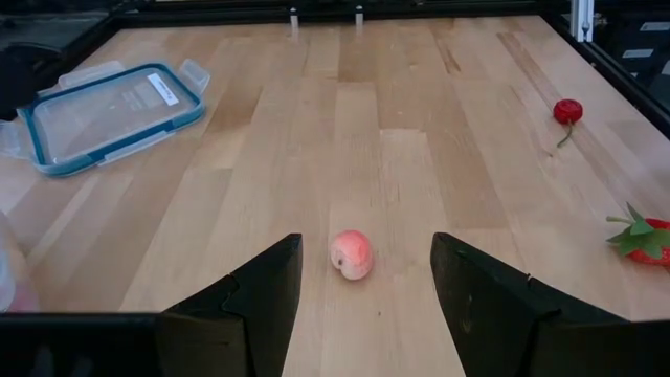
Q1. Which way should a wrist camera swing, left or right, to re-center its view from the small pink fruit near 350,246 to the blue-rimmed lid near 96,120?
A1. left

Q2. If someone pokes the left side of the small pink fruit near 350,246 from the camera's perspective, does it slide closer or farther with respect to the blue-rimmed lid near 96,120?
A2. farther

Q3. Sweeping a ruler's edge top-to-bottom across the picture, which object does it meet first, the small pink fruit near 350,246 or the blue-rimmed lid near 96,120?
A3. the blue-rimmed lid

